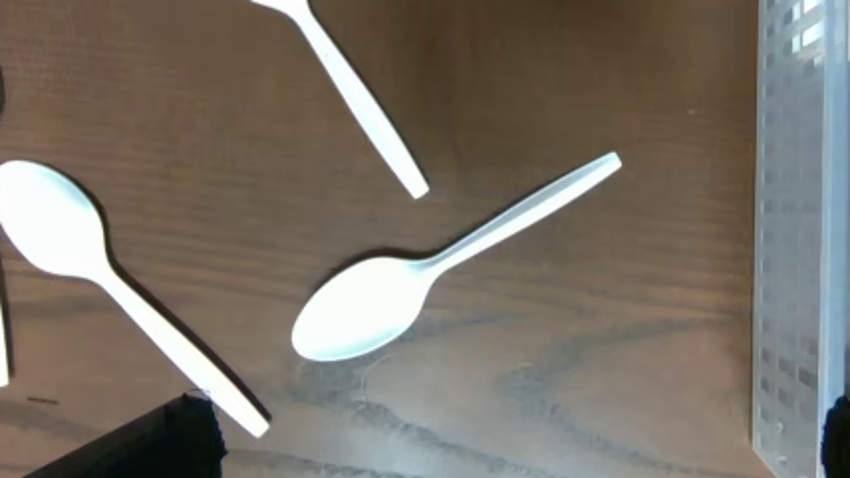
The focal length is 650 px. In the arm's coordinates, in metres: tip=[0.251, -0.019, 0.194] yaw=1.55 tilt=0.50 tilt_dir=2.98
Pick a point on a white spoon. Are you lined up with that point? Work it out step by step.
White spoon: pixel (48, 215)
Going straight down, the gripper lands at: (480, 295)
Offset right in the picture: about -0.196 m
Offset up in the picture: about 0.036 m
Picture right, in the arm's axes = (cos(yaw), sin(yaw)) = (cos(1.55), sin(1.55)) = (0.021, 1.000)
Picture up, in the arm's axes = (-sin(yaw), cos(yaw)) = (-1.000, 0.021)
Move = offset right * picture right + offset up * picture up = -0.196 * (0.021, 1.000) + 0.036 * (-1.000, 0.021) = (-0.040, -0.195) m
Goal = tip + move = (0.251, -0.019) + (-0.040, -0.195) = (0.211, -0.214) m
Length of the move = sqrt((-0.040)^2 + (-0.195)^2) = 0.199 m
Lined up (within 0.02 m)? 0.199 >= 0.02, so no
